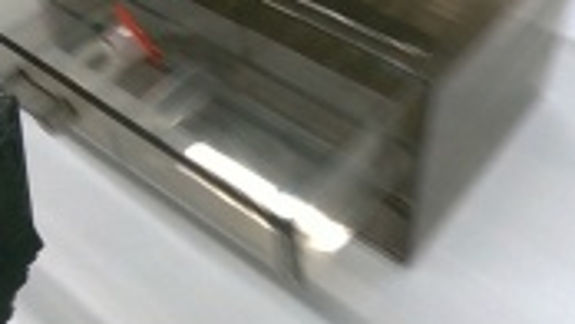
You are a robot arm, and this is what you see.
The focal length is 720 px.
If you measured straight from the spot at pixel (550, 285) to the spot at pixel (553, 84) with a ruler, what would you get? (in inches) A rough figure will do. ~5 in.
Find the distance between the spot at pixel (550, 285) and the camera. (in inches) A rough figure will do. ~11 in.
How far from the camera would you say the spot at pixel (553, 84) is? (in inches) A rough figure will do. ~14 in.
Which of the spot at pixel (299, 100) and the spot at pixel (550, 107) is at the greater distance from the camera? The spot at pixel (550, 107).
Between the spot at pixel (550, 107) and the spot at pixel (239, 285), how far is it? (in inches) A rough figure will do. ~7 in.
